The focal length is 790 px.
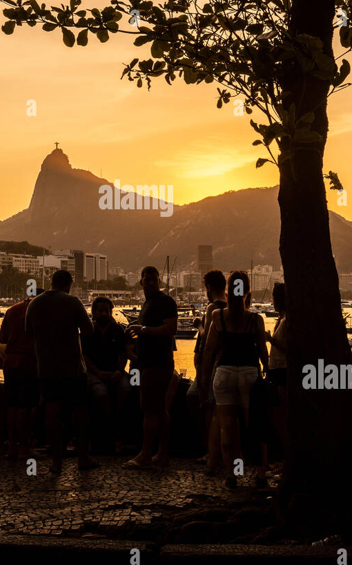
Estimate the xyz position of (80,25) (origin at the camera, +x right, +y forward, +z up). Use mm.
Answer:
(-636, 5142, 1713)

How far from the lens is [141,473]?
8014 millimetres

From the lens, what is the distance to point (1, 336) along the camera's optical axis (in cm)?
856

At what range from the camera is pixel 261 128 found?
4.88 m

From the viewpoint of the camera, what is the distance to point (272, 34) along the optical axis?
5.16m

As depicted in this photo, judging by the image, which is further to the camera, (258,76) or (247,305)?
(247,305)

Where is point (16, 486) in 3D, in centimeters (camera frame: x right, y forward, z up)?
(-146, 731, -186)

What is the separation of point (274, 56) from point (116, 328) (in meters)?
4.87

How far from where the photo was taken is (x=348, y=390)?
6.02 metres

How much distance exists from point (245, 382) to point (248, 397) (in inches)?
5.6

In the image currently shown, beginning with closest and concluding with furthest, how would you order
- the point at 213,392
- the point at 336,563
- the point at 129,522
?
the point at 336,563
the point at 129,522
the point at 213,392

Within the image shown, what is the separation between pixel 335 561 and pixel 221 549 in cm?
72

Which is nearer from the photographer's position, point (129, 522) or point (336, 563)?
point (336, 563)

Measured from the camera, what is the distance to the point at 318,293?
19.9ft

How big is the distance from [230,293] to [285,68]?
2578mm

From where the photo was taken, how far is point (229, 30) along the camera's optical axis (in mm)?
5276

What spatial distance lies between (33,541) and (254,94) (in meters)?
3.38

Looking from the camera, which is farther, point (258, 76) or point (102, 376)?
point (102, 376)

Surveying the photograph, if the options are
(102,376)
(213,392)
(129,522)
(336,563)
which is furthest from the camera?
(102,376)

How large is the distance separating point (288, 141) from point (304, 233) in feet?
2.83

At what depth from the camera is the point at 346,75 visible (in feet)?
17.2

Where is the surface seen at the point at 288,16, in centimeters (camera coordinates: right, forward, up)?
(90, 621, 212)

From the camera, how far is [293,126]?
4.96 m
